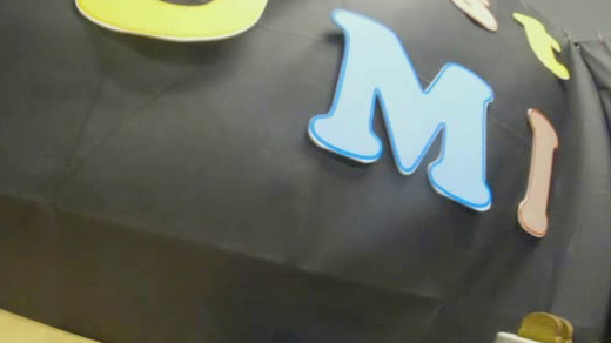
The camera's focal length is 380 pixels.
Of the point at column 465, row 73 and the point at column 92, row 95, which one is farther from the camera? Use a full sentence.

When the point at column 92, row 95 and the point at column 465, row 73 are compared by camera distance, the farther is the point at column 465, row 73.

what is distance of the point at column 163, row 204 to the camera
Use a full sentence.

Seen from the camera, the point at column 163, row 204 lies at a depth of 0.465 m.

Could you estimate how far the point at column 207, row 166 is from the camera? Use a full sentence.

The range from the camera to the point at column 207, row 166 is 0.498 m.

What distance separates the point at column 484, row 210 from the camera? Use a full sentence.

The distance from the camera to the point at column 484, row 210 is 0.663 m.

